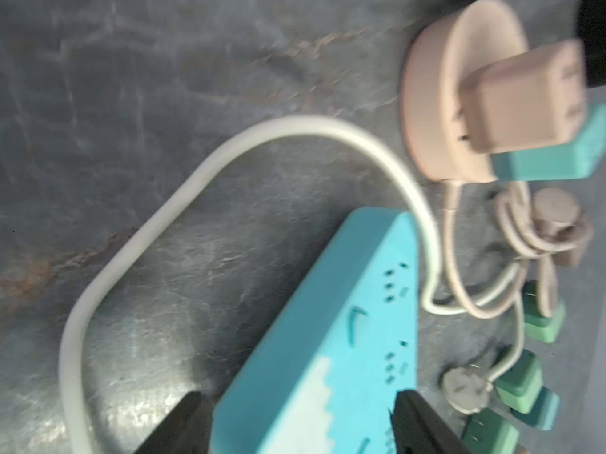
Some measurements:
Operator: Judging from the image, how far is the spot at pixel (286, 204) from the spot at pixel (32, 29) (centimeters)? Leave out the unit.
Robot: 10.8
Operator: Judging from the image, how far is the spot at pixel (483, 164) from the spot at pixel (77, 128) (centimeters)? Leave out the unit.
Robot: 21.2
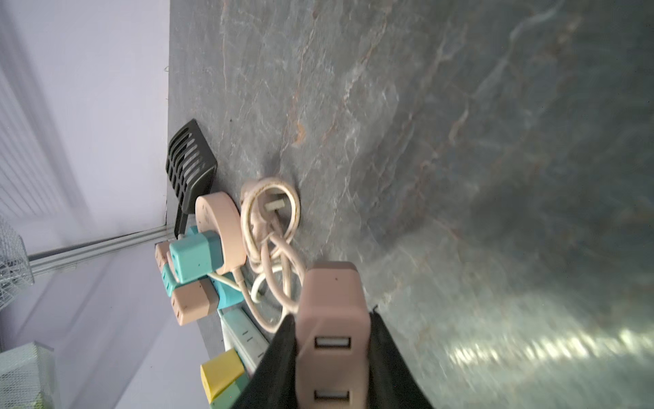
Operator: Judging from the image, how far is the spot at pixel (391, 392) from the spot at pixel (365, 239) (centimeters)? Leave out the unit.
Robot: 9.2
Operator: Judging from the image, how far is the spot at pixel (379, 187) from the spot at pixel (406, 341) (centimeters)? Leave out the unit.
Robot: 9.1
